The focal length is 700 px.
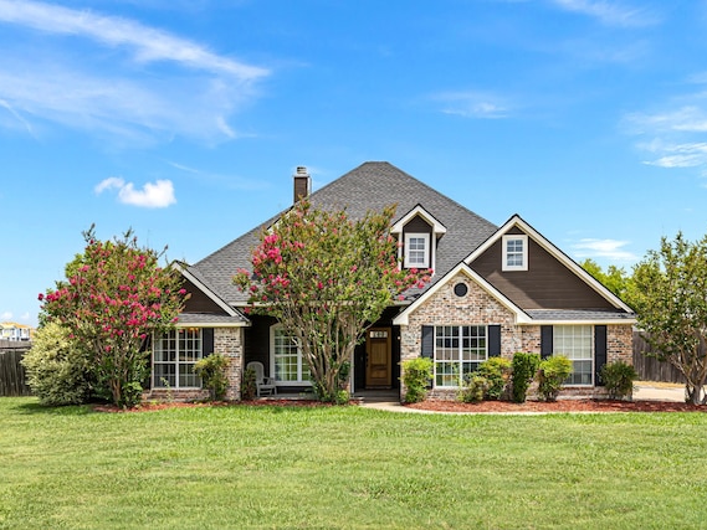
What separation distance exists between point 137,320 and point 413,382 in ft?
25.6

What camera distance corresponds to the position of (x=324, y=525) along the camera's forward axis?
8353 mm

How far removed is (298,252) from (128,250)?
4.92m

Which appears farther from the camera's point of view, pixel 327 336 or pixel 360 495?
pixel 327 336

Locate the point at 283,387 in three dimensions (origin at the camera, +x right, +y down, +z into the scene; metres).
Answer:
(-2.27, 4.01, 22.89)

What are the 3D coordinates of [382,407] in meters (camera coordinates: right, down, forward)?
(0.80, 3.98, 19.54)

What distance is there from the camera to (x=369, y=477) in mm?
10569

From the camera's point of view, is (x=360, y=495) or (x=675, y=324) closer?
(x=360, y=495)

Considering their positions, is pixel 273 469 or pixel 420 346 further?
pixel 420 346

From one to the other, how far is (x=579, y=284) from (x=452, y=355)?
4.70m

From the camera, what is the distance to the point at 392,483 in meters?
10.2

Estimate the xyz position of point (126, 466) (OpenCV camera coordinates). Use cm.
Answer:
(-380, 336, 1174)

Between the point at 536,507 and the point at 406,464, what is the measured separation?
280 centimetres

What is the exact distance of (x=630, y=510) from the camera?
8984 mm

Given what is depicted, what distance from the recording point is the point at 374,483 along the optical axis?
10217 mm

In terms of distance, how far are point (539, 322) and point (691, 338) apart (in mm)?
4252

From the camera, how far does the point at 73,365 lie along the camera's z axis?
2054 centimetres

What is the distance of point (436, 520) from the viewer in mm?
8566

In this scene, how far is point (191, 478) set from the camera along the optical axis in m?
10.7

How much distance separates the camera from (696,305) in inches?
771

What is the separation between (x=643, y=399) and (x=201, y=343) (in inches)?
543
